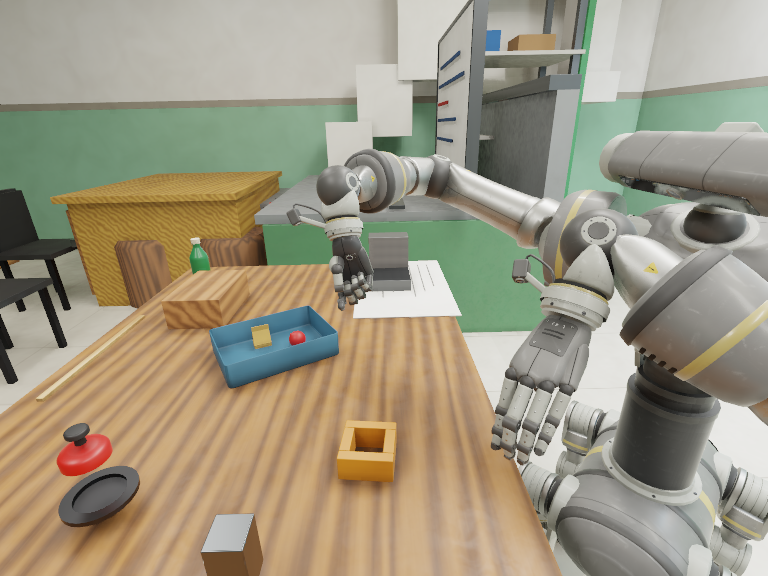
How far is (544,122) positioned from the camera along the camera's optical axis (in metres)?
2.457

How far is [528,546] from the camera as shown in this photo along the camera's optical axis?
600 mm

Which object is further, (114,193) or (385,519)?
(114,193)

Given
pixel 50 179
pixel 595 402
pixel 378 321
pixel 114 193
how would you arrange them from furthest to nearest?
1. pixel 50 179
2. pixel 114 193
3. pixel 595 402
4. pixel 378 321

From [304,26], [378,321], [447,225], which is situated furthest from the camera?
[304,26]

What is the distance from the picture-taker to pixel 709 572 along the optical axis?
753 mm

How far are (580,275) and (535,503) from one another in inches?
31.44

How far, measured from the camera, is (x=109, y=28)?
4023mm

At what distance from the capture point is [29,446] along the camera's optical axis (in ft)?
2.661

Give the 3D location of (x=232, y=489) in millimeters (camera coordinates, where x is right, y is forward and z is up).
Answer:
(-268, 705, -357)

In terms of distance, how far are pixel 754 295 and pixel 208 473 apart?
822 mm

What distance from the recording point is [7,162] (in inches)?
176.65

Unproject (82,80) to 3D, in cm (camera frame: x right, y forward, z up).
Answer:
(-317.4, 419.3, 218.4)

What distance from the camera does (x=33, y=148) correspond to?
4.436 m

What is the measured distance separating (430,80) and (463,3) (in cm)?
66.4

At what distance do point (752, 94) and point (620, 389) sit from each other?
9.000ft

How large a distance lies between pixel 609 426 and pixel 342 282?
92.7 centimetres

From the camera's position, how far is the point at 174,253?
3112 millimetres

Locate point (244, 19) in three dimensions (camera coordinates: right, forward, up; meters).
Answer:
(-1.406, 4.015, 2.706)

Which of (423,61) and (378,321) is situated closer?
(378,321)

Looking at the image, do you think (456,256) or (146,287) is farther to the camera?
(146,287)

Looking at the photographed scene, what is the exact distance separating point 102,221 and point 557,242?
338.9 cm

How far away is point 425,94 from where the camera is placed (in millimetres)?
4301
